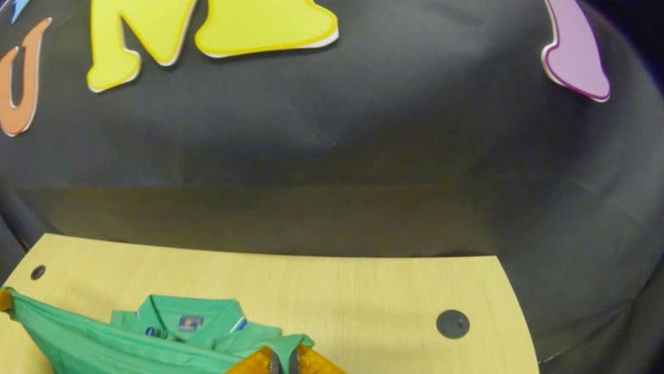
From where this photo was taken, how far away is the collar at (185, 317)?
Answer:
301 millimeters
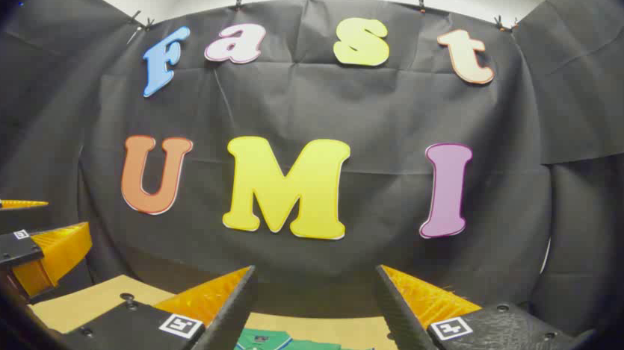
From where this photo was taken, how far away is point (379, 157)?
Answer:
667 millimeters
